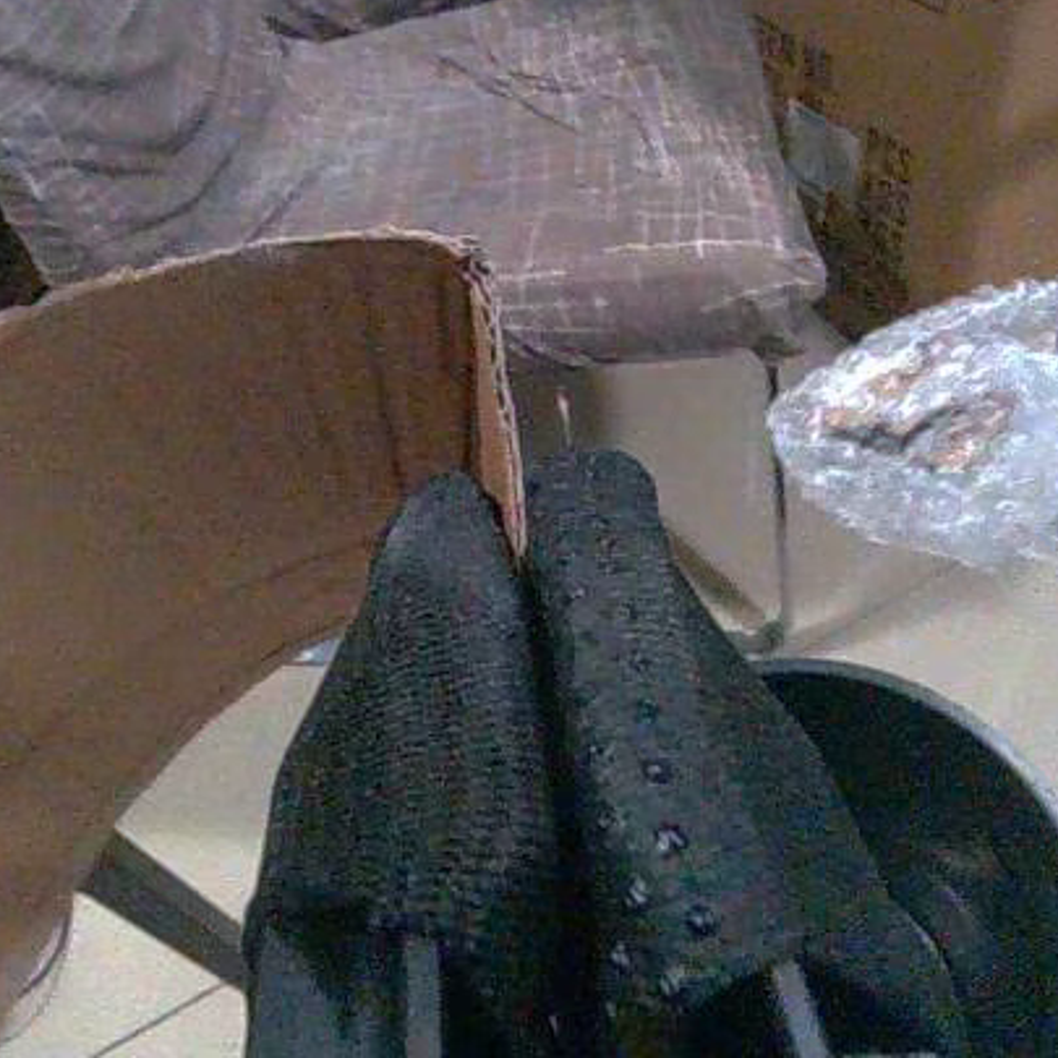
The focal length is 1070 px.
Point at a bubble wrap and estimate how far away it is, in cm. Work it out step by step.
Location: (962, 437)
Edge pixels: (974, 296), (1042, 556)
Size in pixels = sqrt((1042 - 974)^2 + (556 - 296)^2) = 269 px
Actual size: about 6.8 cm
Depth = focal length * actual size / size in pixels = 1070 * 6.8 / 269 = 27.0 cm
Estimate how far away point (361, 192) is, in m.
0.759
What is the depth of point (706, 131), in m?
0.700
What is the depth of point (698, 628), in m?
0.069
